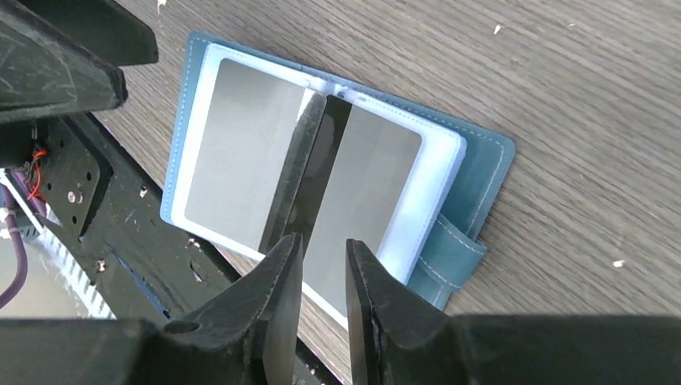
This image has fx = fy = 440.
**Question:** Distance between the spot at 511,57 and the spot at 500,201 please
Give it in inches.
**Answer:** roughly 2.1 in

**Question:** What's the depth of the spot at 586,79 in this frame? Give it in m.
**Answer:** roughly 0.152 m

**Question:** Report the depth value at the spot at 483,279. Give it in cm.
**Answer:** roughly 17.7 cm

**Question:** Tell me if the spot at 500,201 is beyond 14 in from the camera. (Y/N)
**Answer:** N

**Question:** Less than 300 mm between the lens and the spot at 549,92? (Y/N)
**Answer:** Y

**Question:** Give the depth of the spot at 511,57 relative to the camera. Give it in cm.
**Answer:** roughly 16.4 cm

